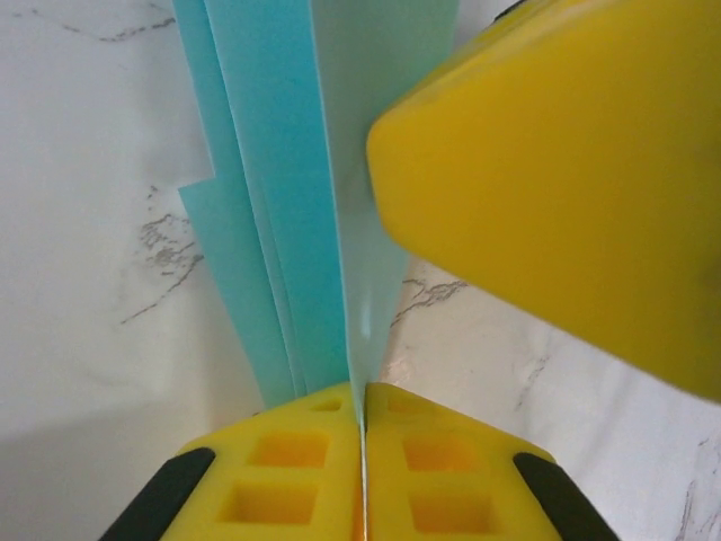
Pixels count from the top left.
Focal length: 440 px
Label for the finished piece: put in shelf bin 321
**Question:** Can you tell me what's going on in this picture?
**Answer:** Yellow gripper jaws are pinching the edge of a folded teal sheet over a pale veined surface, with another yellow piece reaching in from the right.

**Question:** Report the point-to-point distance between pixel column 99, row 86 and the paper seen at column 282, row 169.
**Answer:** 3.2cm

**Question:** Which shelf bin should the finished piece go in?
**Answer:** Shelf bin 321.

**Question:** how much behind pixel column 474, row 487 is the paper seen at column 282, row 169
**Answer:** It's 2.4cm deeper.

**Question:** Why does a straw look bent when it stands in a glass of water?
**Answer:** Light changes direction as it passes between water and air, which is called refraction.

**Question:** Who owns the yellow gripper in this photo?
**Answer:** I can't tell who owns it from the photo.

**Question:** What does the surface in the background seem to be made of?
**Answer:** It looks like white marble with grey veins, or something printed to resemble it.

**Question:** whether pixel column 657, row 401 is farther from the viewer than pixel column 132, row 209
(Y/N)
**Answer:** Y.

**Question:** Along the viewing direction, how far away is pixel column 21, row 328?
**Answer:** Maybe 6.5cm.

